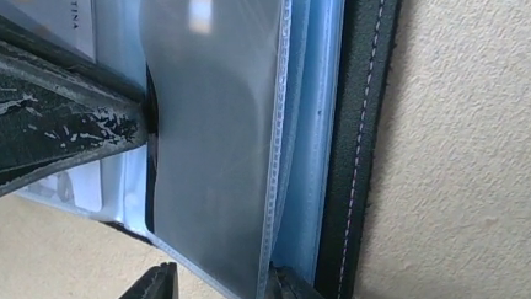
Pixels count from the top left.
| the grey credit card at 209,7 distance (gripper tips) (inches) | 2.9 |
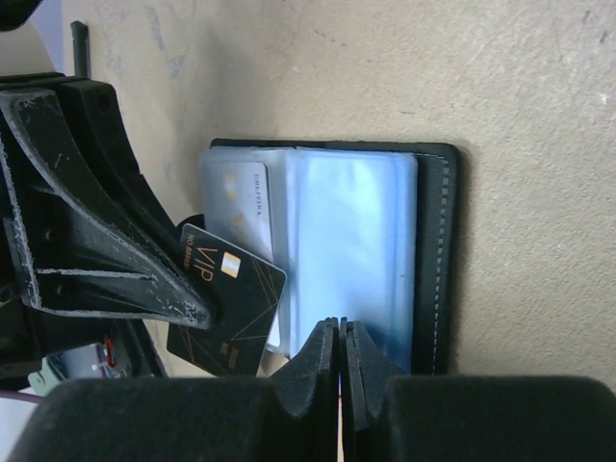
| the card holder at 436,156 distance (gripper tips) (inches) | 2.8 |
